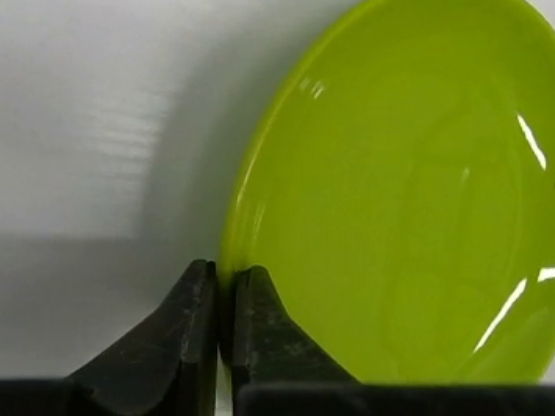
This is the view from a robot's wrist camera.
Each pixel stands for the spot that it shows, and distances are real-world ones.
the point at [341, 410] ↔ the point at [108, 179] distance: 4.9 in
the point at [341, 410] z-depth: 1.3 in
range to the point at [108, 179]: 5.8 in
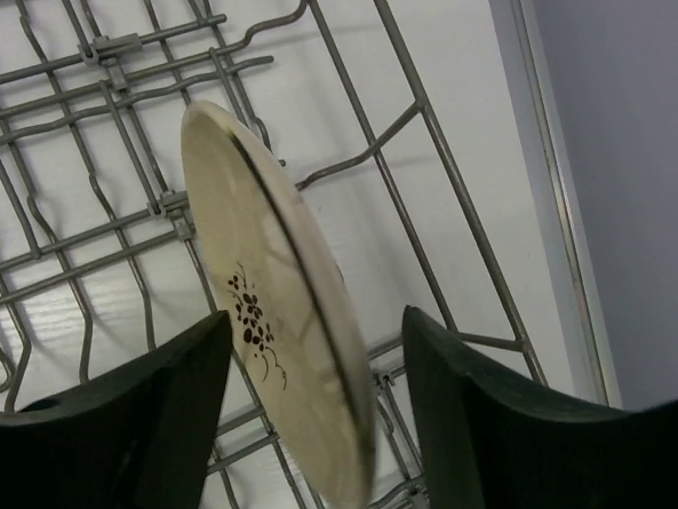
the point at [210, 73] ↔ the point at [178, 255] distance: 3.8 in
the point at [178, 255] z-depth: 9.0 in
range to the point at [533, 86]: 12.3 in
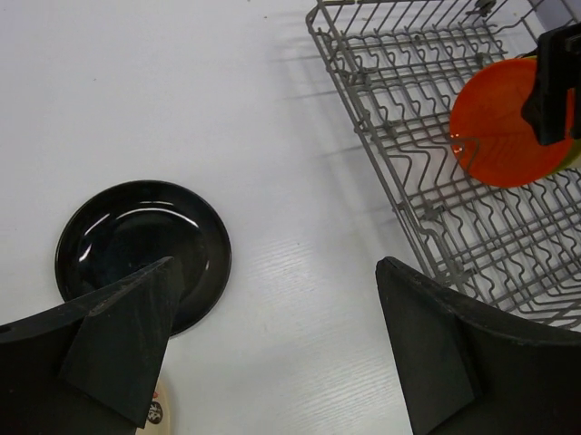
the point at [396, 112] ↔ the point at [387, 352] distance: 12.2 in
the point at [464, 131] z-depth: 18.6 in
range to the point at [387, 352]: 14.7 in
